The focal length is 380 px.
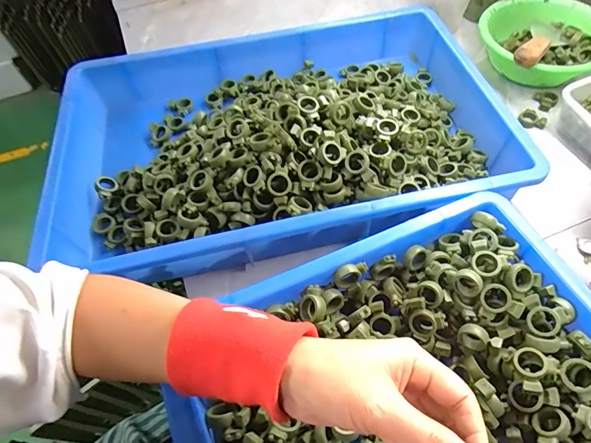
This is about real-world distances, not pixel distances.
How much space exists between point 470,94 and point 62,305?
0.532 metres

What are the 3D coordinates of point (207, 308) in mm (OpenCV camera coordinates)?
(-64, 64, 284)

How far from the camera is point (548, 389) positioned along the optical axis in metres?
0.304

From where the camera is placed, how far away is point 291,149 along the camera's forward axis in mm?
447

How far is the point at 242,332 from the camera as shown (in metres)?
0.258

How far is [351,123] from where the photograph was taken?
0.470 metres

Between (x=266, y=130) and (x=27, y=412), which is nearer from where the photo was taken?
(x=27, y=412)

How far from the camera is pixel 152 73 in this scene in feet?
2.013

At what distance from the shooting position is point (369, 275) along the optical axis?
394 millimetres

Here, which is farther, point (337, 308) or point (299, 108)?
point (299, 108)

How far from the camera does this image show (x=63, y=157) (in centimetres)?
47.2

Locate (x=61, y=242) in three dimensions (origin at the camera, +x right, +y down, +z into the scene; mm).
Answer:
(-261, 24, 445)

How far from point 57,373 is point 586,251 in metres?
0.543

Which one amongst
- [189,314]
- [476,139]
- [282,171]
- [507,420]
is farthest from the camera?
[476,139]

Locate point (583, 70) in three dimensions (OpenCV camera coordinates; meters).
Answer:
(0.425, -0.223, 0.544)

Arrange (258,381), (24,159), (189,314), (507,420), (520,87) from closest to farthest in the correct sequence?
(258,381) → (189,314) → (507,420) → (520,87) → (24,159)

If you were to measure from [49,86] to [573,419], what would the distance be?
243.7 cm

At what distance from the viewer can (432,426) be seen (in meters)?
0.212

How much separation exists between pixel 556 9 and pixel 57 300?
0.810 m

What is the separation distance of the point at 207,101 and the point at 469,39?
0.522 meters

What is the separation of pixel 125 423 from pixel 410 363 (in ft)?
1.334

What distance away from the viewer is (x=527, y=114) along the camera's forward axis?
1.829 feet

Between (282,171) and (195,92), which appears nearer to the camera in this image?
(282,171)
